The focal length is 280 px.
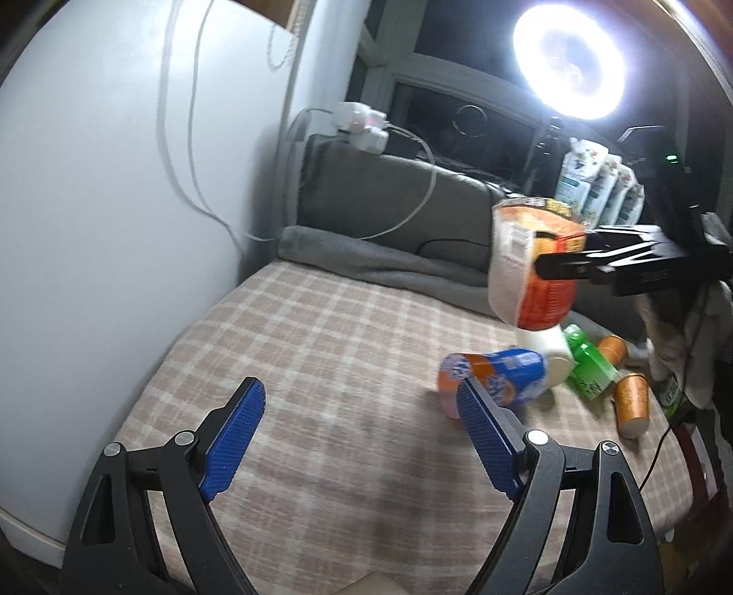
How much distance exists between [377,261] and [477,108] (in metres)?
0.979

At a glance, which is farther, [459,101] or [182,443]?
[459,101]

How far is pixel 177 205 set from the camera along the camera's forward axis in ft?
0.837

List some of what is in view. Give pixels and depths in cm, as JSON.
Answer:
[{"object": "cup", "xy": [532, 270], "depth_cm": 17.3}, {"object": "grey blanket", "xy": [376, 261], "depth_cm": 43.5}, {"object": "white bottle", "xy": [550, 357], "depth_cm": 28.0}, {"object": "green bottle", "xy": [587, 366], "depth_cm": 30.4}, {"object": "cover", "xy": [321, 348], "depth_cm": 30.3}]

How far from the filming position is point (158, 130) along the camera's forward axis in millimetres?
180

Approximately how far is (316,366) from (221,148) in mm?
294

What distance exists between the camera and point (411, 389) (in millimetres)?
279

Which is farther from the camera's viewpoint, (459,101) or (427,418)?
(459,101)

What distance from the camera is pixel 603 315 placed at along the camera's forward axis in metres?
0.427

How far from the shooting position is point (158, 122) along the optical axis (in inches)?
6.87

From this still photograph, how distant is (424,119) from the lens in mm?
972

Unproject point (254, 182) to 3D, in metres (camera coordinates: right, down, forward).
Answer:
(-0.170, -0.195, 0.398)

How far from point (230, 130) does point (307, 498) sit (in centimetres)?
40.8

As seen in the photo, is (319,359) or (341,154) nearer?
(319,359)

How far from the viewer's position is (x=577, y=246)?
0.159 metres

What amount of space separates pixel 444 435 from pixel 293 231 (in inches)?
14.07

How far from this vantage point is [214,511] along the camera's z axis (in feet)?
0.453

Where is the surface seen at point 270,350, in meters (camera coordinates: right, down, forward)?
(-0.096, 0.048, 0.285)
